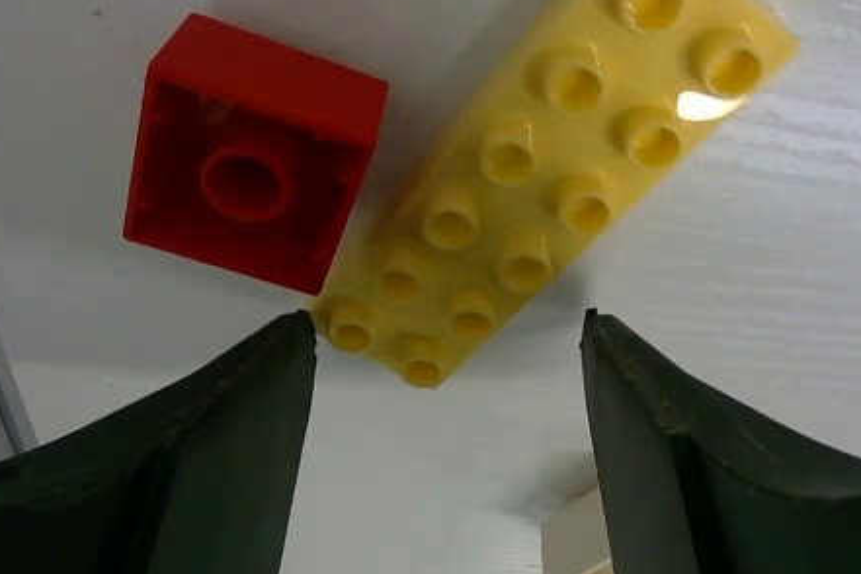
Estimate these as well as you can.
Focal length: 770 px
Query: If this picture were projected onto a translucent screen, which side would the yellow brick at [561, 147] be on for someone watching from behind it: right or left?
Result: Left.
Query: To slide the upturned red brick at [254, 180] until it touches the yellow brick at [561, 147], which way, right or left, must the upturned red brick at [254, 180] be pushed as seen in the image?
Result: Right.
